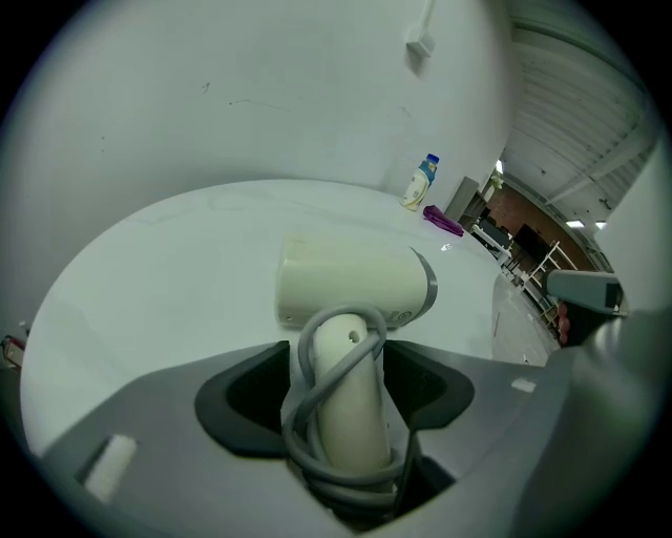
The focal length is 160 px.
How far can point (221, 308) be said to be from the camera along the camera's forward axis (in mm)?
115

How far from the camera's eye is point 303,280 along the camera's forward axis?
8.0 centimetres

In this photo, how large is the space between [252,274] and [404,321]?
0.146 metres

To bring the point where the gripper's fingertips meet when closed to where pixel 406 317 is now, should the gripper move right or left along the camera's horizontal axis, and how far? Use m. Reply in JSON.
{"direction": "right", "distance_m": 0.047}

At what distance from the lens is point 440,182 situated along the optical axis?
0.828m

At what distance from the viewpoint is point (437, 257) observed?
0.294 metres

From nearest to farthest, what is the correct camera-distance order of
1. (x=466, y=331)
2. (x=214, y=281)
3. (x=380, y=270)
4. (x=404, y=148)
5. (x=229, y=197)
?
(x=380, y=270) → (x=214, y=281) → (x=466, y=331) → (x=229, y=197) → (x=404, y=148)

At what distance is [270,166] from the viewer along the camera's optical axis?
355 mm

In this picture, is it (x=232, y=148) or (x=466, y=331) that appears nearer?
(x=466, y=331)

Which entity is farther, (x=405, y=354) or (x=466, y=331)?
(x=466, y=331)

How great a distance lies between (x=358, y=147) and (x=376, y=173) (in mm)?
141

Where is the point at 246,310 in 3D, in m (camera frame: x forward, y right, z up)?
(0.121, -0.076, -0.037)

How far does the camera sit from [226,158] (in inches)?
11.09

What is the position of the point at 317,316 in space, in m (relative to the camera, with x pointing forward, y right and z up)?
(0.081, -0.009, -0.026)

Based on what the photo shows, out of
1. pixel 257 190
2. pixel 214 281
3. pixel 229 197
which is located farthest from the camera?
pixel 257 190

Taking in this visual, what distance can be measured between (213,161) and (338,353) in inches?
17.65

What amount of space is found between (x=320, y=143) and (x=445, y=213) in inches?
50.98

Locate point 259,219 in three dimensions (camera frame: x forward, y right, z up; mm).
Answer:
(224, -116, 74)

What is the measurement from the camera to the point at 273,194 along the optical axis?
298 mm

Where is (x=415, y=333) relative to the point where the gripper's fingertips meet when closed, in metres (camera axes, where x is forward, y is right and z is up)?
(0.038, 0.075, -0.016)

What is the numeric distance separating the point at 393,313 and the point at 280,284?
8.6 cm

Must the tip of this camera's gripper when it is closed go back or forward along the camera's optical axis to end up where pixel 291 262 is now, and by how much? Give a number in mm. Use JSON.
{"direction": "back", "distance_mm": 31}

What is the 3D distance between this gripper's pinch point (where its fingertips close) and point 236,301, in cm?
9.9

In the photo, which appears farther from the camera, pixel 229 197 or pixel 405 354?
pixel 229 197

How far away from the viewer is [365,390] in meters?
0.062

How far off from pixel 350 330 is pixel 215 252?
17.0 centimetres

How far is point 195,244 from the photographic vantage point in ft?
0.505
